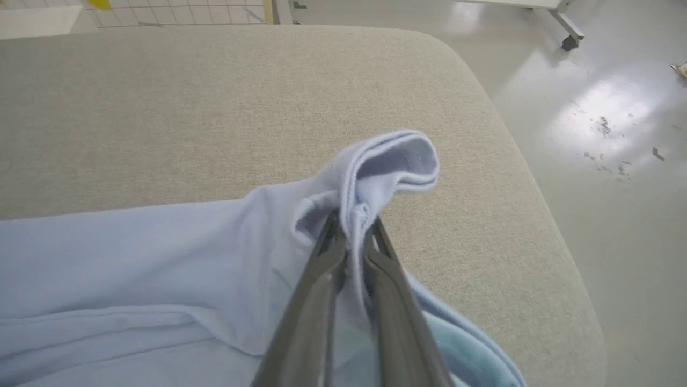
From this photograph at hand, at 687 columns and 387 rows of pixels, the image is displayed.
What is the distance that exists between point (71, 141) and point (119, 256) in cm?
12.9

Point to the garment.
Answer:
(376, 166)

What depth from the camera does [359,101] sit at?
285 millimetres

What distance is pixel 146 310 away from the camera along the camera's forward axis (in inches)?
6.17

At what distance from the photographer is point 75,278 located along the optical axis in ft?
0.51

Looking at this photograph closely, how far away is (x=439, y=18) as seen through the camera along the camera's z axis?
1063 mm

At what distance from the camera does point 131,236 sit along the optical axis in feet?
0.56

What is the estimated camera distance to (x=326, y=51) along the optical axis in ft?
1.05

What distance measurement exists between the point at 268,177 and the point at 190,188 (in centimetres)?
6.0

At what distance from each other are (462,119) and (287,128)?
0.20m

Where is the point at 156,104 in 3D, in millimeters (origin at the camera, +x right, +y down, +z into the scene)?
(-174, -82, 241)

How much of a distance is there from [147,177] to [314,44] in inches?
9.46

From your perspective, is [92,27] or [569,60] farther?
[569,60]

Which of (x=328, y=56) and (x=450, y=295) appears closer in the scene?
(x=450, y=295)

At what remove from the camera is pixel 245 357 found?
0.16m

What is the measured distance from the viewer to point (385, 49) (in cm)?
34.5

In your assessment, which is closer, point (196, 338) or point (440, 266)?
point (196, 338)

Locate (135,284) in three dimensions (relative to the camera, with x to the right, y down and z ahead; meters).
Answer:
(-0.130, 0.057, 0.161)
